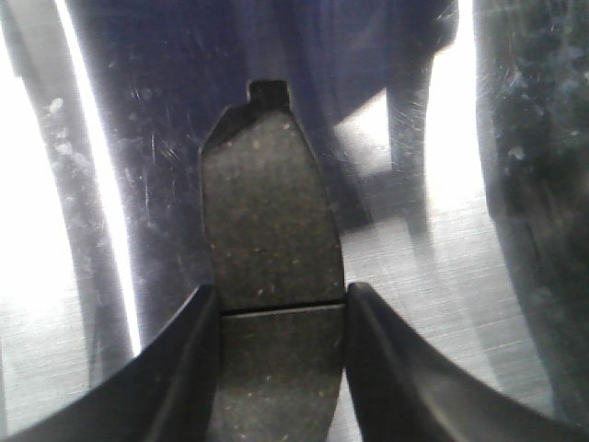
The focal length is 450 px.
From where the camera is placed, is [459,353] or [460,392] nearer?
[460,392]

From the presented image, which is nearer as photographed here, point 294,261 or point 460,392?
point 460,392

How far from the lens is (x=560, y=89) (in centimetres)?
32.7

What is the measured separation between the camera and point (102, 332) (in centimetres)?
26.2

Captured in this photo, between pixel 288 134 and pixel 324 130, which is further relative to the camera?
pixel 324 130

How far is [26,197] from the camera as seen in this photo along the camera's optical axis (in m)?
0.273

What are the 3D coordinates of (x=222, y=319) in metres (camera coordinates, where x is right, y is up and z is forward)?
(-0.016, -0.030, 0.116)

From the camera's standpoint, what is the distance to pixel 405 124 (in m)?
0.306

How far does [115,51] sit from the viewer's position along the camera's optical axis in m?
0.295

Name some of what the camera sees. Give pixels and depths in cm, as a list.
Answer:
- shiny steel table (479, 305): 28.4 cm

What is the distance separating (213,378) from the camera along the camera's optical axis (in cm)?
11.0

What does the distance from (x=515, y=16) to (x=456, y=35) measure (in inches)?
2.00

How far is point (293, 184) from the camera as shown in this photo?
4.45 inches

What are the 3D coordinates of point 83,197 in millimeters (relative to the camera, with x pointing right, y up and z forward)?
(-122, 4, 275)

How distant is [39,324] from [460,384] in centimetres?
25.4

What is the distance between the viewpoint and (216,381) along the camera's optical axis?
0.116 meters

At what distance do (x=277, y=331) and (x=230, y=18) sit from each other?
25.0 centimetres

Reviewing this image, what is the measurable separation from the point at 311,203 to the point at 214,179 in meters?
0.025
